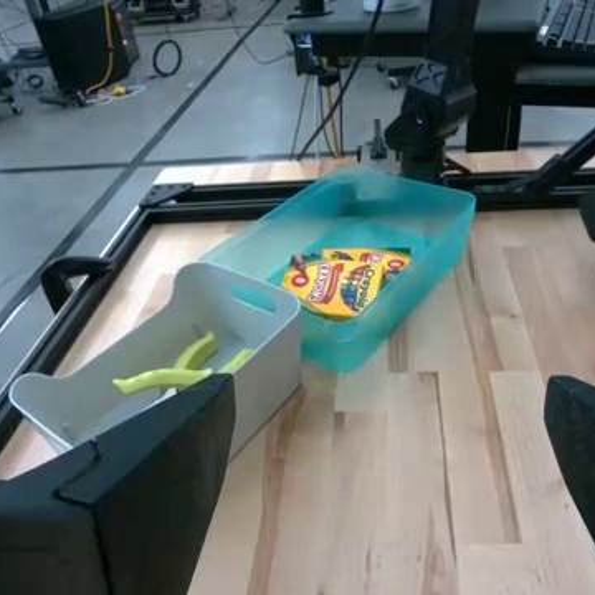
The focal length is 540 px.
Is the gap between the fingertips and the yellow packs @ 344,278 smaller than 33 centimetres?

nope

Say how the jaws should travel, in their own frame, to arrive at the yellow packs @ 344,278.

0.9 centimetres to the left / 10.8 centimetres down / 42.4 centimetres forward

